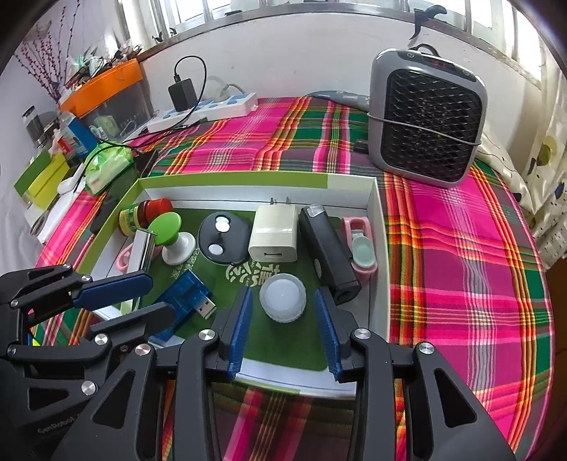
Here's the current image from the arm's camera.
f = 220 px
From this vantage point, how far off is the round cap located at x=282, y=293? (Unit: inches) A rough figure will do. It's roughly 5 inches from the lens.
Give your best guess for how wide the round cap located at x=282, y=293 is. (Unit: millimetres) Just about 26 millimetres.
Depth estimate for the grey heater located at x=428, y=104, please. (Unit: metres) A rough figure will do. The camera is 0.13 metres from the grey heater located at x=428, y=104.
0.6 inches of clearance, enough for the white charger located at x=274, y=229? No.
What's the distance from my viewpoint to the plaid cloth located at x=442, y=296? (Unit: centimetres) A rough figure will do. Somewhere near 12 centimetres.
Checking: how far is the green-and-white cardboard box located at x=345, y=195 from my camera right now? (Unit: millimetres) Approximately 167 millimetres.
